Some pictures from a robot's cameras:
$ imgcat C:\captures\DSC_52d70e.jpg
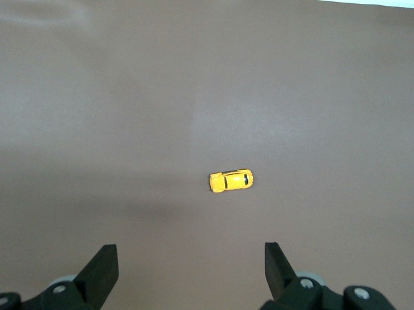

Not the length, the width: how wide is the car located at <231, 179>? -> Roughly 1.7 inches.
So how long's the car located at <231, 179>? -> Roughly 4.1 inches.
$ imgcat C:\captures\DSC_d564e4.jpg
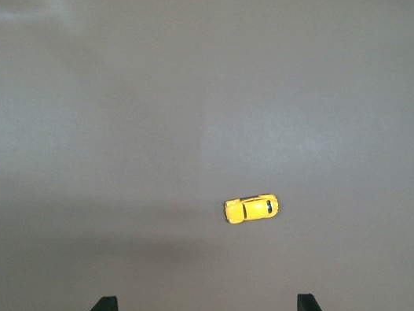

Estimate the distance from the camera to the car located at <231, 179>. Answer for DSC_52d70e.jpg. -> Roughly 23.7 inches.
